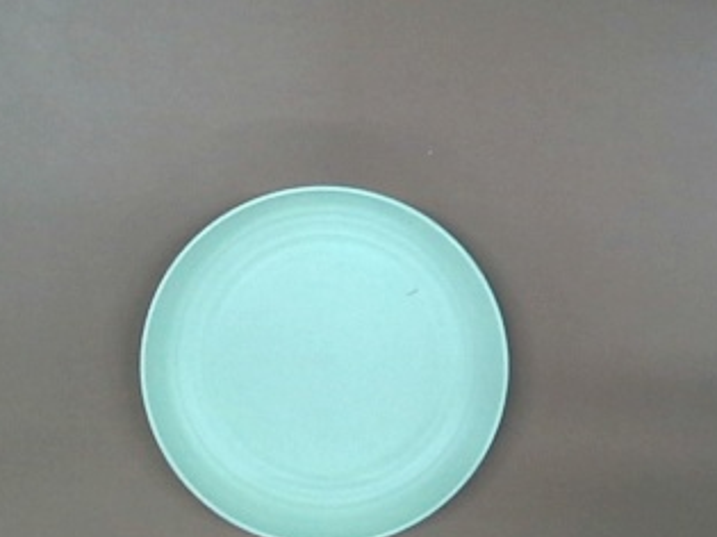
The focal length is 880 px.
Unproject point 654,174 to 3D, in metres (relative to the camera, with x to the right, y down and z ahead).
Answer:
(0.188, -0.060, 0.551)

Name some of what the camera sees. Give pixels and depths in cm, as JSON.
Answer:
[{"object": "green plate", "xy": [328, 362], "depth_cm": 56.1}]

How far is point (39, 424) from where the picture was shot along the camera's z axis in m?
0.578

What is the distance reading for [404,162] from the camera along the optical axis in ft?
1.822

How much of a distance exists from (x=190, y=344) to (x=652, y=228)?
302 mm

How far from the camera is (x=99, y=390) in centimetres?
57.5

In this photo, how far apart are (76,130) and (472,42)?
0.255 m

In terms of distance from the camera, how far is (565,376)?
1.853 ft

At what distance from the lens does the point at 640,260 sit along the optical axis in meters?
0.557

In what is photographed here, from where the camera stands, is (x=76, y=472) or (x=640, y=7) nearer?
(x=640, y=7)

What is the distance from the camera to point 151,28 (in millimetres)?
552

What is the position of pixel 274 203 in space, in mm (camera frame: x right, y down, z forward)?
(-52, -40, 548)

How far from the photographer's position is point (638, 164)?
0.551 metres

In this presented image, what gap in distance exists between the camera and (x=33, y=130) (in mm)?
560

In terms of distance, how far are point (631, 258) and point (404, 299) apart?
5.82 inches

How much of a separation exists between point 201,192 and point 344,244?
0.317 feet
